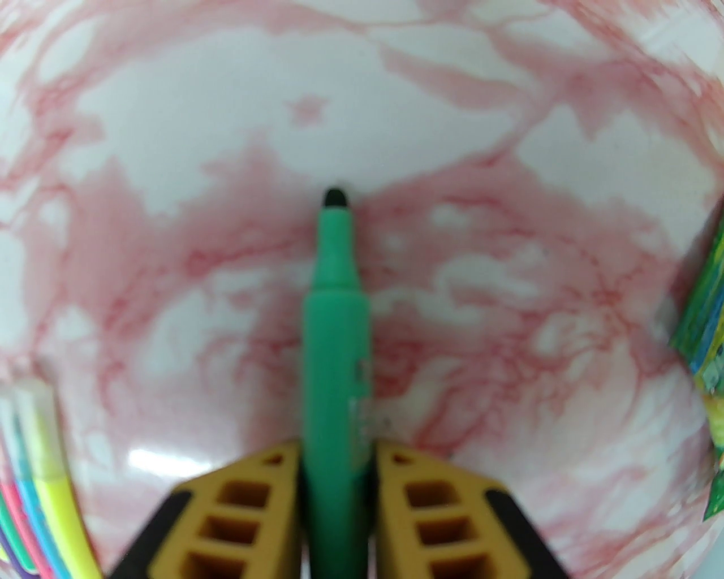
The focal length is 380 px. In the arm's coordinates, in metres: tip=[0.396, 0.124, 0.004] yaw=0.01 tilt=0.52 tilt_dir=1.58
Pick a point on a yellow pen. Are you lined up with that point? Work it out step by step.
Yellow pen: pixel (34, 394)
Spot straight below the gripper: (347, 460)
Gap right in the image ≈ -0.111 m
Gap up in the image ≈ 0.006 m
Image right, in the arm's axes = (cos(yaw), sin(yaw)) = (cos(0.01), sin(0.01)) = (1.000, 0.010)
Image up, in the arm's axes = (-sin(yaw), cos(yaw)) = (-0.010, 1.000)
Move = gap right · image right + gap up · image up = -0.111 · (1.000, 0.010) + 0.006 · (-0.010, 1.000) = (-0.111, 0.005) m
Target = tip + move = (0.396, 0.124) + (-0.111, 0.005) = (0.285, 0.129) m
Length of the move = √((-0.111)² + 0.005²) = 0.111 m
Lined up (within 0.02 m)? 0.111 ≥ 0.02, so no
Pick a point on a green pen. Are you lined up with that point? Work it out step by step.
Green pen: pixel (335, 335)
Spot straight below the gripper: (347, 460)
Gap right in the image ≈ -0.003 m
Gap up in the image ≈ 0.035 m
Image right, in the arm's axes = (cos(yaw), sin(yaw)) = (cos(0.01), sin(0.01)) = (1.000, 0.010)
Image up, in the arm's axes = (-sin(yaw), cos(yaw)) = (-0.010, 1.000)
Move = gap right · image right + gap up · image up = -0.003 · (1.000, 0.010) + 0.035 · (-0.010, 1.000) = (-0.003, 0.035) m
Target = tip + move = (0.396, 0.124) + (-0.003, 0.035) = (0.393, 0.159) m
Length of the move = √((-0.003)² + 0.035²) = 0.035 m
Lined up (within 0.02 m)? 0.035 ≥ 0.02, so no
